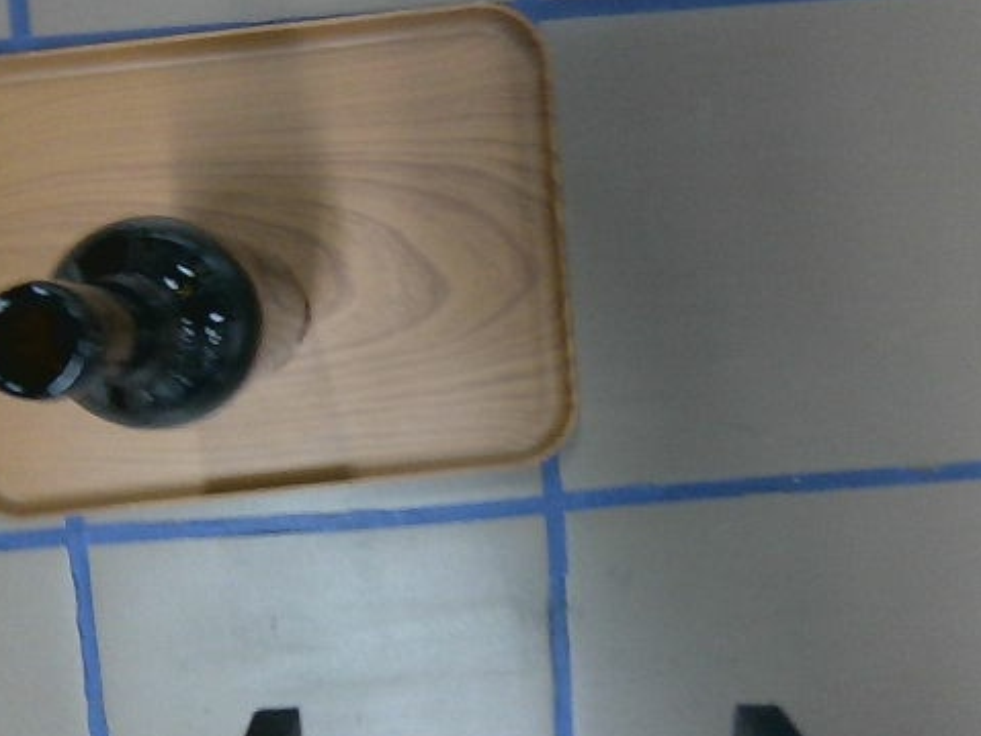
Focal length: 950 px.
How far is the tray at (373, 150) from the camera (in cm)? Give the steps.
Physical size ~ 20.9 cm
Edges: (217, 34), (265, 486)
Size in the image = sqrt((265 - 217)**2 + (486 - 34)**2) = 455 px
Distance from the camera = focal length * physical size / size in the image = 950 * 20.9 / 455 = 43.6 cm
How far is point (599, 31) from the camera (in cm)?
43.2
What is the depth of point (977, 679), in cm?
47.4
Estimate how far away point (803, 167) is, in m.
0.442
